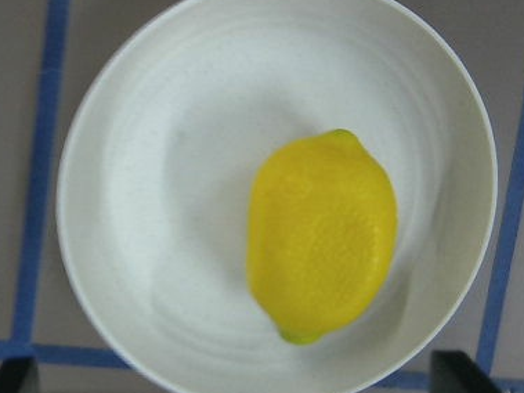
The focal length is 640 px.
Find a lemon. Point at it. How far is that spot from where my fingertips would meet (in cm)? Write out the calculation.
Where the fingertips would meet: pixel (229, 368), depth ~ 16.0 cm
Lemon: pixel (322, 220), depth ~ 25.6 cm
Forward = object depth - fingertip depth = 25.6 - 16.0 = 9.6 cm
Right of the fingertips ~ 4.4 cm
Down from the fingertips ~ -2.4 cm
Total distance = sqrt(forward**2 + right**2 + down**2) = sqrt(9.6**2 + 4.4**2 + (-2.4)**2) = 10.8 cm
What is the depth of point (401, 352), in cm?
30.9
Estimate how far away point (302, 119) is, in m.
0.31
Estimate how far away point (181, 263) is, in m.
0.31
